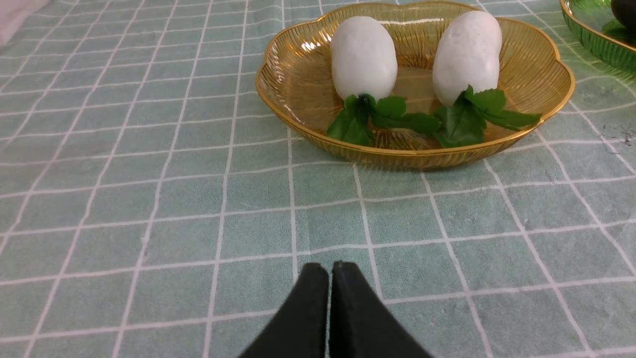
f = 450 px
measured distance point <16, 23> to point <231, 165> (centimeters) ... 42.8
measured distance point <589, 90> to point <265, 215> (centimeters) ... 29.8
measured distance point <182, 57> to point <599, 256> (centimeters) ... 41.9
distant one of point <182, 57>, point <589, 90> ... point <182, 57>
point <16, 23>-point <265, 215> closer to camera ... point <265, 215>
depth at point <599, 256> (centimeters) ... 26.2
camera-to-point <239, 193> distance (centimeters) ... 31.7
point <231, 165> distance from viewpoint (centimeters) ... 34.1
